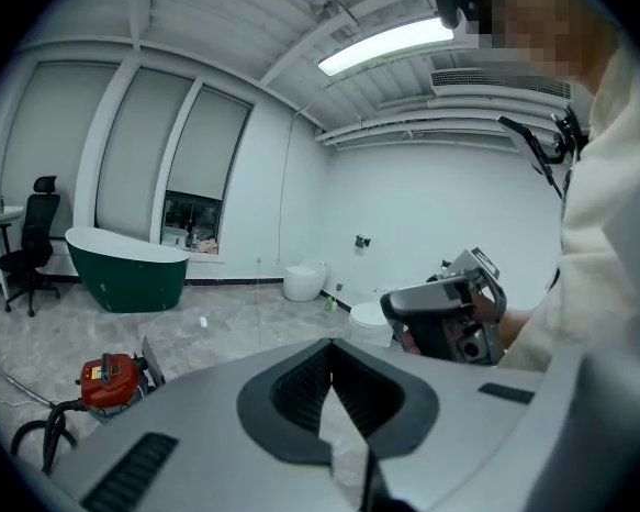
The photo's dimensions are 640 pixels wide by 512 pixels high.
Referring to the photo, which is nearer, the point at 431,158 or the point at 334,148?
the point at 431,158

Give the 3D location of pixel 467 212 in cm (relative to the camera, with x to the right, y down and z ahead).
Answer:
(153.5, -46.6, 135.9)

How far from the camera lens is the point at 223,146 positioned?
5.985 ft

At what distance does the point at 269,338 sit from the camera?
141.1cm

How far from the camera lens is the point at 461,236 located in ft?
4.583

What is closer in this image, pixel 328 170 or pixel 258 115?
pixel 258 115

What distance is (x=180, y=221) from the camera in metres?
1.810

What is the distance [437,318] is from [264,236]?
2.496m

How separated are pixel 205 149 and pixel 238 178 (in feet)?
1.944

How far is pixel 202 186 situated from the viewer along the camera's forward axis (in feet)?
6.018

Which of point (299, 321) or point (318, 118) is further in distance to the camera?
point (318, 118)

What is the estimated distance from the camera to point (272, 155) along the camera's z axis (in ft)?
7.013

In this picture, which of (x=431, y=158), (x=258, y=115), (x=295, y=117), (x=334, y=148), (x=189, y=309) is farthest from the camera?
(x=334, y=148)

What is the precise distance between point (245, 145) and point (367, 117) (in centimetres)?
178.8

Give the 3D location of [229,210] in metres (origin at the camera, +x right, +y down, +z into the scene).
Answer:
(-1.179, -0.598, 2.005)

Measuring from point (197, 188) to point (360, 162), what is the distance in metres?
2.331

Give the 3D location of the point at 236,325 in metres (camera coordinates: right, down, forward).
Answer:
(-0.817, 0.675, 1.460)

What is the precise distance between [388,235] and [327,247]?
38.94 inches

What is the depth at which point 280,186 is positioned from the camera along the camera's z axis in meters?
2.357

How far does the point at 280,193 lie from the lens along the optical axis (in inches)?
94.27

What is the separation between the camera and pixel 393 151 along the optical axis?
195.8 centimetres

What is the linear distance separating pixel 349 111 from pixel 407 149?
104.3cm

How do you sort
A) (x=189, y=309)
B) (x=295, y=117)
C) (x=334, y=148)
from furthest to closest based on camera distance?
(x=334, y=148), (x=295, y=117), (x=189, y=309)
